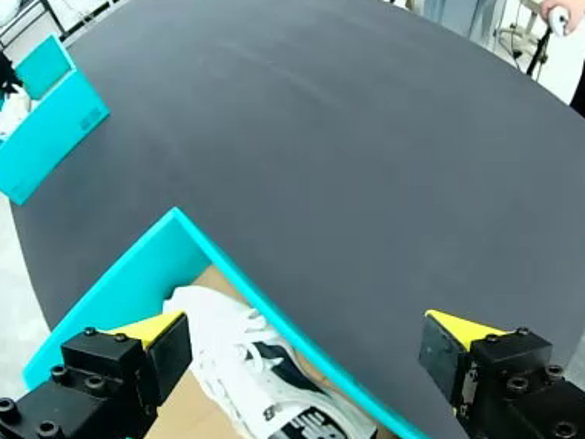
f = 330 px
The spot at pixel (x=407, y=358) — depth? The camera is 0.349 meters from the spot at pixel (x=407, y=358).
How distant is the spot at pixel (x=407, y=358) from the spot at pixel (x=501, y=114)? Estimated: 0.440 meters.
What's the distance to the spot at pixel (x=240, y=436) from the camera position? The depth is 0.330 meters.
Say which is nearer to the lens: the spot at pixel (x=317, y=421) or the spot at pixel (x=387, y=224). That's the spot at pixel (x=317, y=421).
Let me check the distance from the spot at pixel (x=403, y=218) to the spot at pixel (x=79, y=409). Close to 0.421 meters.
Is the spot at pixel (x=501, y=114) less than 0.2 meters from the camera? No
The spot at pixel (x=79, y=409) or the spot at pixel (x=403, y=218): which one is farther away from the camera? The spot at pixel (x=403, y=218) is the farther one.
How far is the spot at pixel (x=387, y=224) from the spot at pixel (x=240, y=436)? approx 0.335 meters
